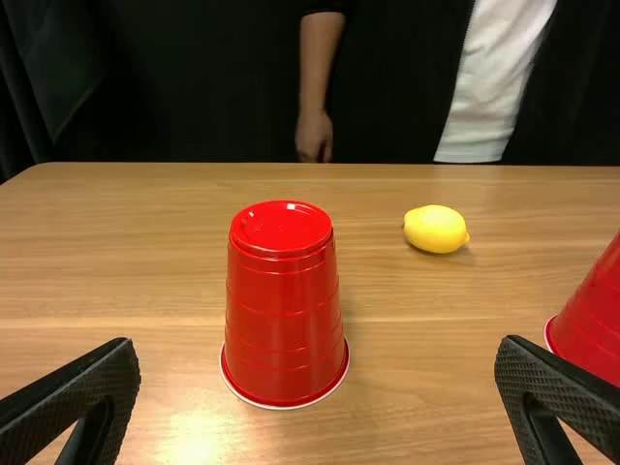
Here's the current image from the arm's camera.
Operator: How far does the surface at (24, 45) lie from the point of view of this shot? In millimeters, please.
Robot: 592 millimeters
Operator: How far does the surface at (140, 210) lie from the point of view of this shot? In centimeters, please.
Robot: 46.6 centimeters
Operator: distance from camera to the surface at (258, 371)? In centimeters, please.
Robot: 23.6 centimeters
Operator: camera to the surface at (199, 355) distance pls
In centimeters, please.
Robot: 28.1 centimeters
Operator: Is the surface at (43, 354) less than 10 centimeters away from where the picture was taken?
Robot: Nope
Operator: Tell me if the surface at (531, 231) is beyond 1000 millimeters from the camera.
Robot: Nope
